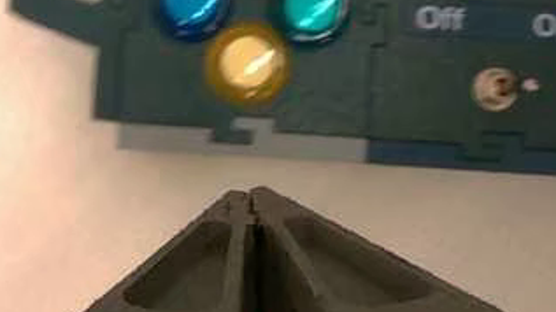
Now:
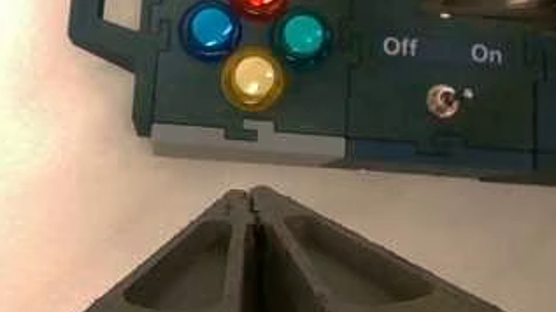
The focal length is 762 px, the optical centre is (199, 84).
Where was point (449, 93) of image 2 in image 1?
[505, 80]
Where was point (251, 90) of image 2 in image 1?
[244, 78]
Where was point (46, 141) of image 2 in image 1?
[6, 127]
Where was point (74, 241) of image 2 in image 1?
[42, 246]
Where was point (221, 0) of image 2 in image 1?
out of view
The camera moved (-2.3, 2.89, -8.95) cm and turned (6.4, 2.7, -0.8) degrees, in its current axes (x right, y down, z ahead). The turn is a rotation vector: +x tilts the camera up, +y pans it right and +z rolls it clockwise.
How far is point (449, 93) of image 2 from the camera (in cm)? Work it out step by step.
In image 1: (505, 80)
Lens distortion: small
Without the rotation = (505, 80) rotated by (-6.4, -2.7, 0.8) degrees = (465, 169)
Parallax in y = 169 - 93 = 76 px
Pixels from centre = 169 - 84 = 85 px
Depth = (focal length * move down - pixels from centre * move ahead) / parallax = (762 * 2.89 - 85 * (-8.95)) / 76 = (2202.18 - (-760.75)) / 76 = 2962.93 / 76 = 39.0 cm
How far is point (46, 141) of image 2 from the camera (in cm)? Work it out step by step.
In image 1: (6, 127)
Lens distortion: small
Without the rotation = (6, 127) rotated by (-6.4, -2.7, 0.8) degrees = (-37, 211)
Parallax in x = -37 - 46 = -83 px
Pixels from centre = -37 - 199 = -236 px
Depth = (focal length * move right - pixels from centre * move ahead) / parallax = (762 * (-2.3) - (-236) * (-8.95)) / (-83) = (-1752.6 - 2112.2) / (-83) = -3864.8 / (-83) = 46.6 cm
